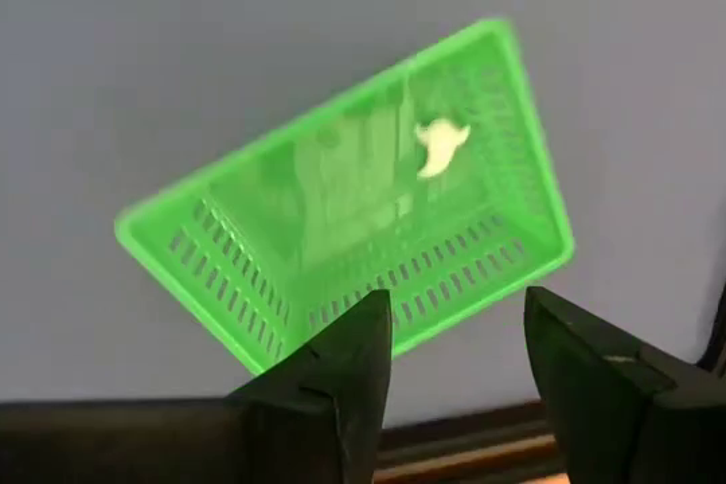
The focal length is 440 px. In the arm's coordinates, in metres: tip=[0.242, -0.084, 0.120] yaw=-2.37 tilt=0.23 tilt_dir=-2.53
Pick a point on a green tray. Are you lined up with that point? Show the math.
Green tray: pixel (229, 249)
Where the gripper would land: (379, 188)
Gap right in the image ≈ -0.073 m
Gap up in the image ≈ -0.022 m
Image right, in the arm's axes = (cos(yaw), sin(yaw)) = (cos(-2.37), sin(-2.37)) = (-0.717, -0.697)
Image up, in the arm's axes = (-sin(yaw), cos(yaw)) = (0.697, -0.717)
Move = gap right × image right + gap up × image up = -0.073 × (-0.717, -0.697) + (-0.022) × (0.697, -0.717) = (0.037, 0.067) m
Goal = tip + move = (0.242, -0.084) + (0.037, 0.067) = (0.279, -0.017) m
Distance to move = √(0.037² + 0.067²) = 0.077 m
Lined up (within 0.02 m)? 0.077 ≥ 0.02, so no
